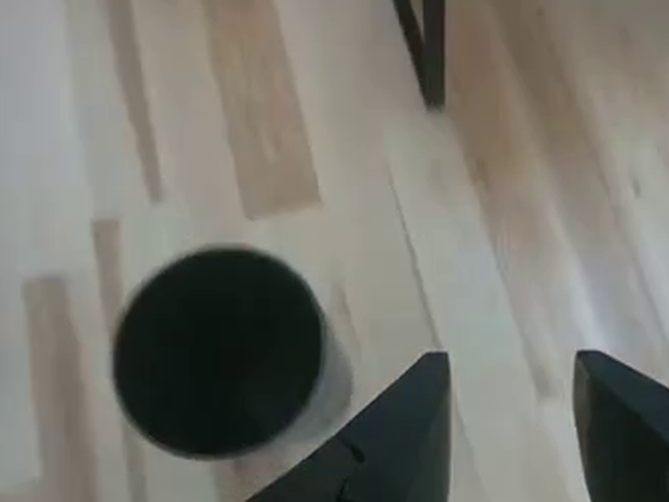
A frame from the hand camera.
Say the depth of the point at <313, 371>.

24.1 cm

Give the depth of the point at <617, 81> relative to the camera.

38.7 cm

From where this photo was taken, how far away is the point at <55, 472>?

37.3 cm

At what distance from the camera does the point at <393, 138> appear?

39.9 cm

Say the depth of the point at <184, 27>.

44.7 cm

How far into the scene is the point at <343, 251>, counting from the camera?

38.3 cm

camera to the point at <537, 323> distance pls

35.1 cm

